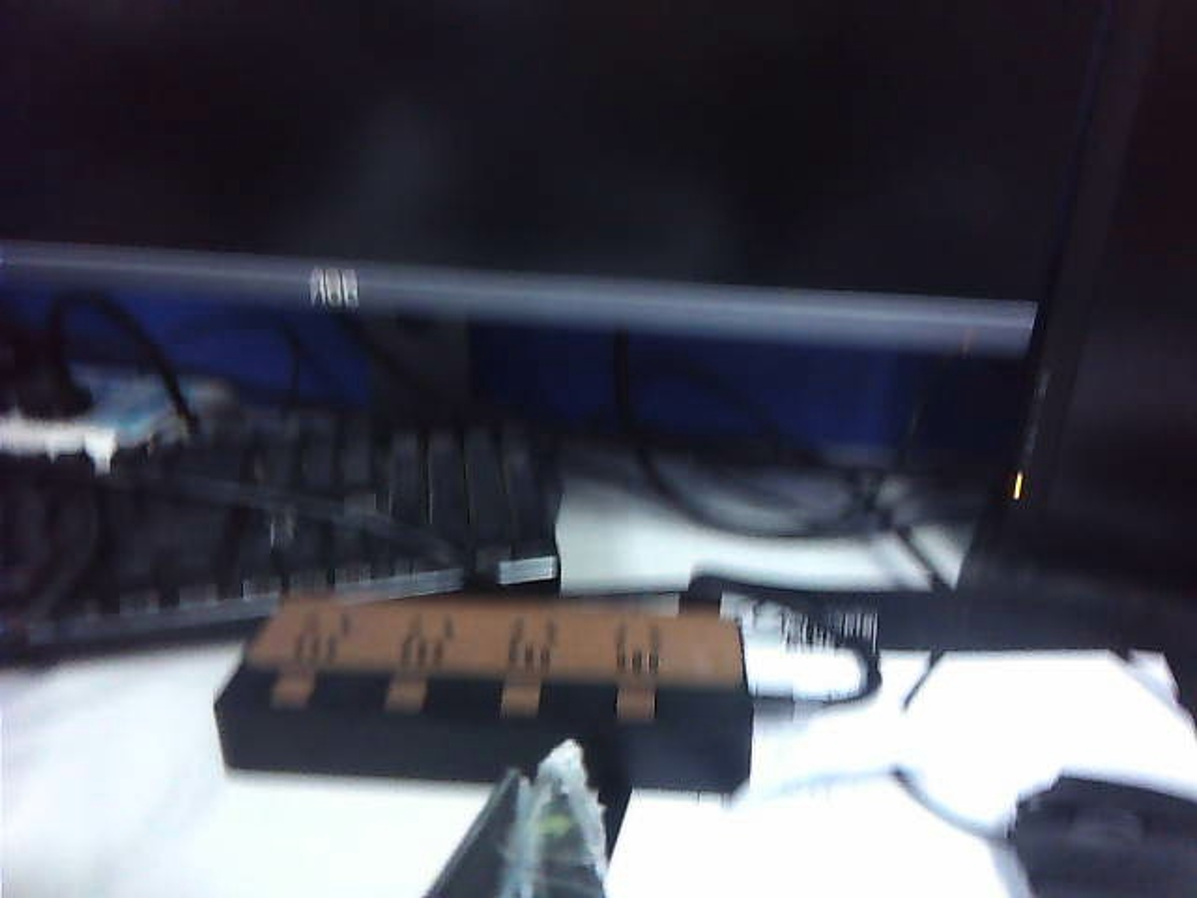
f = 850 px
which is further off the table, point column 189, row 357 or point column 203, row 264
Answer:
Point column 203, row 264
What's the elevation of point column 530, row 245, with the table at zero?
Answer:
0.163m
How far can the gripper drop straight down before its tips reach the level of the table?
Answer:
0.172m
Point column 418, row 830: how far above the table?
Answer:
0.000m
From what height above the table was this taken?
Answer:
0.247m
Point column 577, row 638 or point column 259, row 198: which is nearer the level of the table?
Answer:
Point column 577, row 638
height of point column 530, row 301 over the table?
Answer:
0.139m
